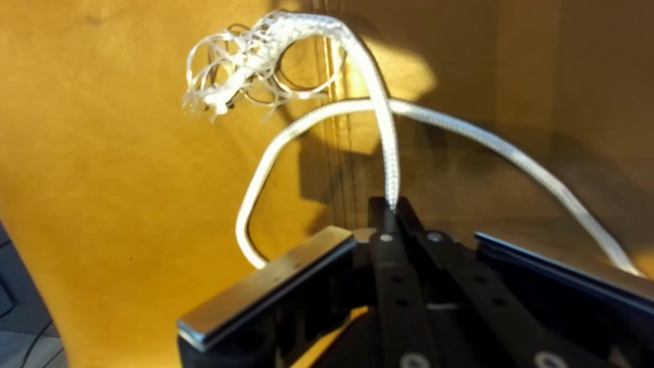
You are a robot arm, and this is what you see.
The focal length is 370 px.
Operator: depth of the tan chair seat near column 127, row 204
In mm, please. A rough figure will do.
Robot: 217
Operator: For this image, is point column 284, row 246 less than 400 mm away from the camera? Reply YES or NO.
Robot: YES.
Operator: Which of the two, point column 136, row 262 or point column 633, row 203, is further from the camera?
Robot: point column 136, row 262
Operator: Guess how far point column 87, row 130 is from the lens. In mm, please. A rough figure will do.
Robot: 202
